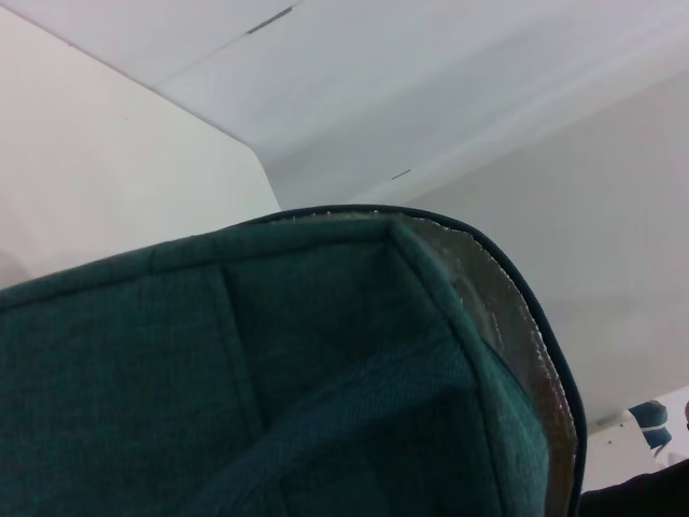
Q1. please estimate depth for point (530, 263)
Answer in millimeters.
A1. 1426 mm

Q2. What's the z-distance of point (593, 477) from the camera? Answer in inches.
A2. 63.0 in

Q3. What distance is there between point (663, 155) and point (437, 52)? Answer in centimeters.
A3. 80.6 cm

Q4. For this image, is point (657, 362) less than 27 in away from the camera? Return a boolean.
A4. false

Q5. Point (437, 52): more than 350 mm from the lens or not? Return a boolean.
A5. true

